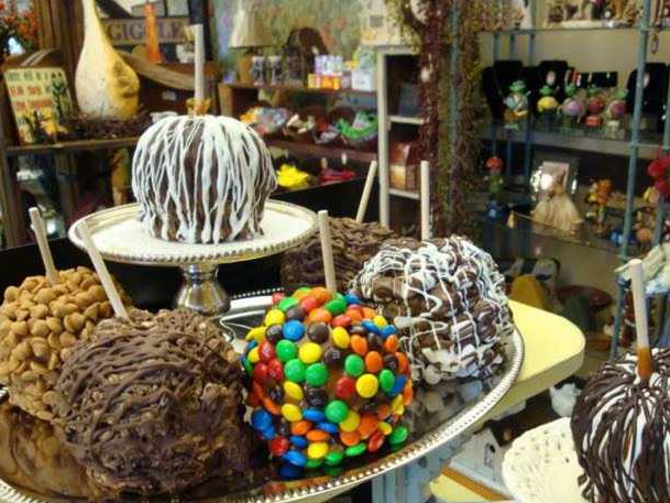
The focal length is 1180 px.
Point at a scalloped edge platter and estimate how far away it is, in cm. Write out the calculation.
Location: (172, 253)
Edge pixels: (73, 242), (315, 231)
Span in the image = √((315 − 73)² + (242 − 231)²) = 242 px
Physical span ≈ 19.1 cm
Distance from the camera = focal length × physical span / span in the image = 1180 × 19.1 / 242 = 93.1 cm
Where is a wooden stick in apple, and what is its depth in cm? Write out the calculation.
Location: (640, 320)
Edge pixels: (635, 259), (647, 381)
Span in the image = √((647 − 635)² + (381 − 259)²) = 123 px
Physical span ≈ 7.3 cm
Distance from the camera = focal length × physical span / span in the image = 1180 × 7.3 / 123 = 70.0 cm
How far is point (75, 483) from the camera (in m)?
0.726
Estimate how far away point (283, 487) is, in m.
0.718
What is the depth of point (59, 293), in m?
0.806
